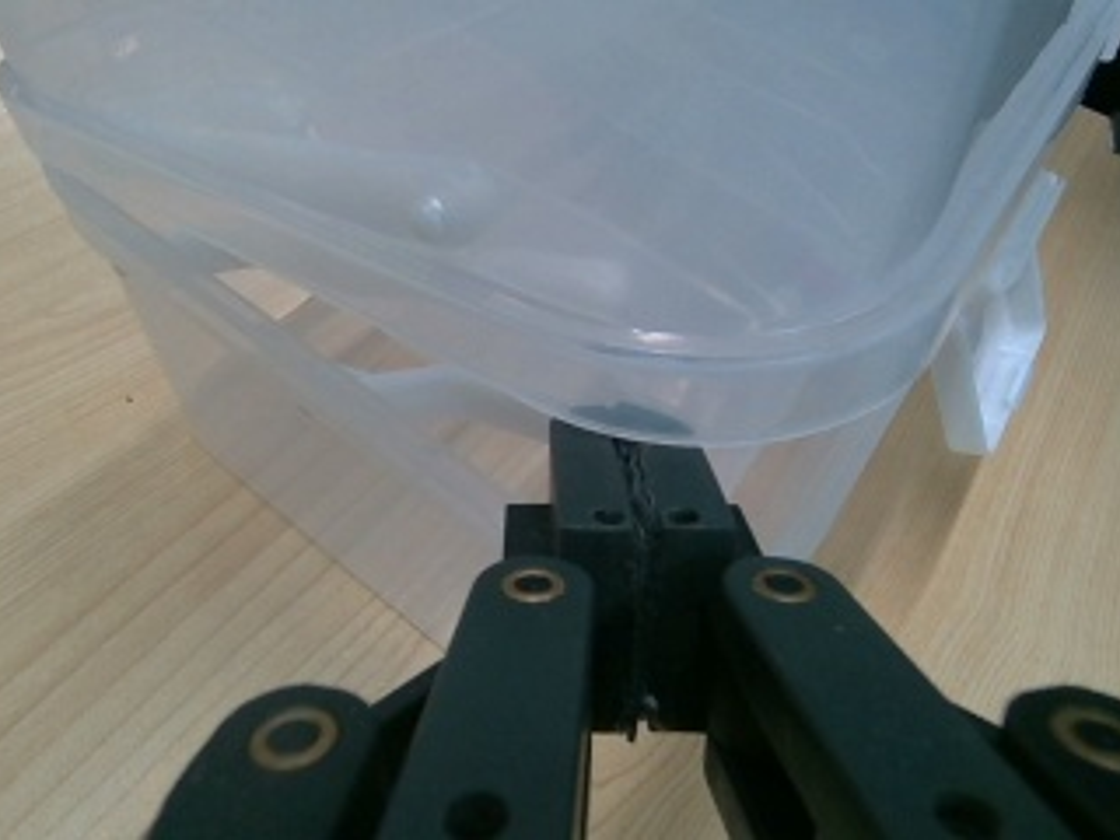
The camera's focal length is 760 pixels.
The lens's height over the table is 21 centimetres.
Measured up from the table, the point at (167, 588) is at 0 centimetres.
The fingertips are 12 centimetres off the table.
